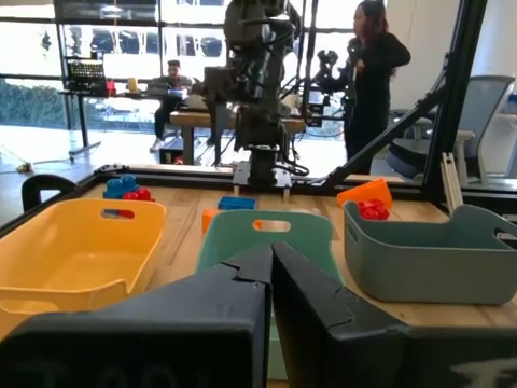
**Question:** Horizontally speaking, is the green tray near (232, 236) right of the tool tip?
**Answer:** no

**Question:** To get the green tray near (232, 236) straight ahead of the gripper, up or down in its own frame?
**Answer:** down

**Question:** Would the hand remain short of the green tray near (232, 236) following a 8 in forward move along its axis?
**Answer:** yes

